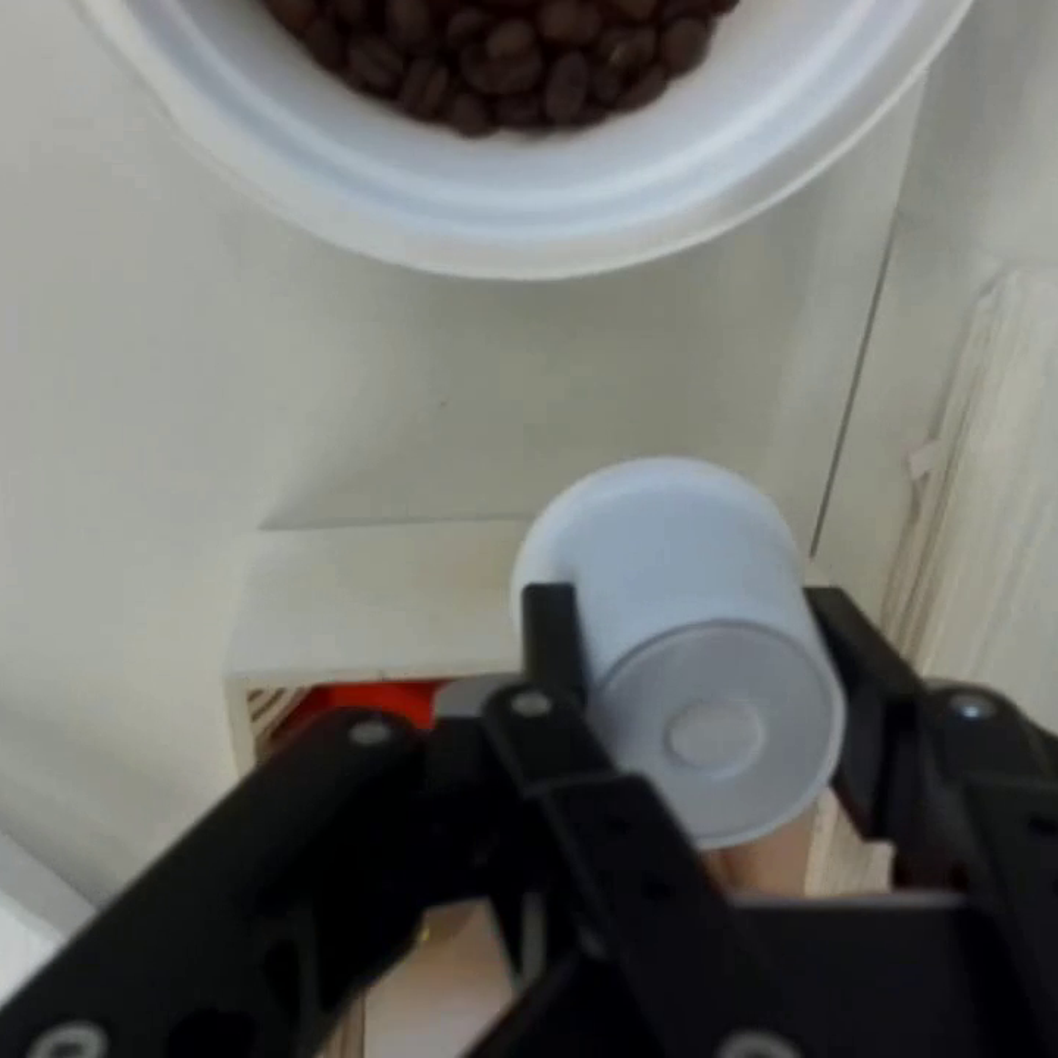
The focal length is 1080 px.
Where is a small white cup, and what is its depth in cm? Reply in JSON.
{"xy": [681, 560], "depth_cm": 15.4}
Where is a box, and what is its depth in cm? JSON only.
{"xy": [375, 603], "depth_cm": 23.3}
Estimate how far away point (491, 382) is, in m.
0.253
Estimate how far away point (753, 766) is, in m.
0.148
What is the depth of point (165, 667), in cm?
28.3
